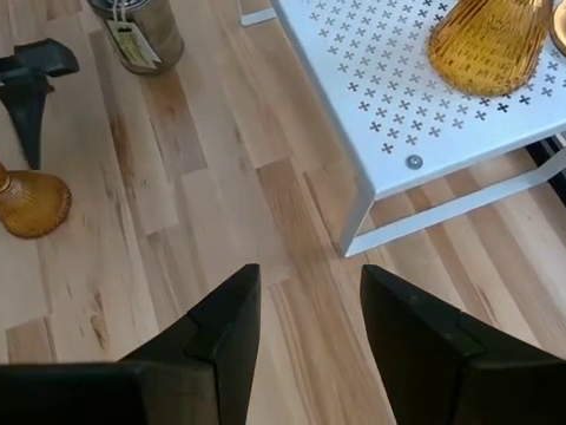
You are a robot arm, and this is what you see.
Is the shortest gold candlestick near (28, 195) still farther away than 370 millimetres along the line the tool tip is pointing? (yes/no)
no
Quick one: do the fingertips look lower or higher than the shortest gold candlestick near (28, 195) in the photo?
lower
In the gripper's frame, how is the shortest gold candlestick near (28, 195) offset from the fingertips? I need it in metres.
0.252 metres left / 0.054 metres down / 0.250 metres forward
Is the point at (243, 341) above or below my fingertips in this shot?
below
